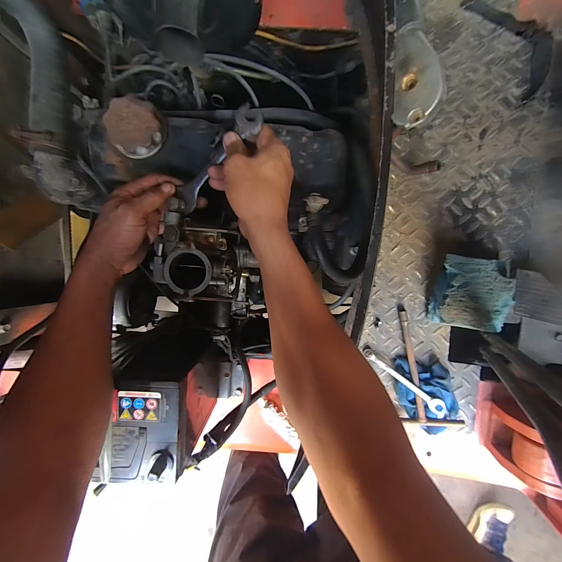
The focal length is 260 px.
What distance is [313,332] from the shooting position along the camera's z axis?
0.24 m

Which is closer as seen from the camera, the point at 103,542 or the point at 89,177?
the point at 89,177

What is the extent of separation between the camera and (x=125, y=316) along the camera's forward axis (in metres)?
0.47

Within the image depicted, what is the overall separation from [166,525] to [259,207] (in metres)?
1.75

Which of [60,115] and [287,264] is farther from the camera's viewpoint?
[60,115]

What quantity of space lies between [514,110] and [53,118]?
717mm

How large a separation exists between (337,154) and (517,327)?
433mm

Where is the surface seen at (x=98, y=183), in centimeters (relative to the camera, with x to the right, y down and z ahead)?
(-27.9, -14.9, 40.4)

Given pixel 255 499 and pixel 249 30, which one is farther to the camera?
pixel 255 499

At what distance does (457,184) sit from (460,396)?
1.257 feet

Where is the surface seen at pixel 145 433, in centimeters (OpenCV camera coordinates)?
(-15.5, 17.5, 30.3)

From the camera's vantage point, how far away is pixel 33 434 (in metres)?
0.23

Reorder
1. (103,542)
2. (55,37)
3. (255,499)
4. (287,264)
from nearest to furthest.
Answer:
(287,264) → (55,37) → (255,499) → (103,542)

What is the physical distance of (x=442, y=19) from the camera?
0.47m

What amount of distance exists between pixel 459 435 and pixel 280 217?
52.7 centimetres

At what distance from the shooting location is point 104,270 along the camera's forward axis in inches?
11.67

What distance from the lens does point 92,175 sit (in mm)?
403

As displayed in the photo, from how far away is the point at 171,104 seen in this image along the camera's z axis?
47.1 cm

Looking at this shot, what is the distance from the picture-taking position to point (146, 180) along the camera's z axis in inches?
12.83

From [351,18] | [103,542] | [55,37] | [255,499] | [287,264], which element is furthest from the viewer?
[103,542]

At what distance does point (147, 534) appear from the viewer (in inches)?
49.85

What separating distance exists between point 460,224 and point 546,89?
246 mm

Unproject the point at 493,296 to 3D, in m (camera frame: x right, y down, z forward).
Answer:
(0.333, 0.024, 0.415)
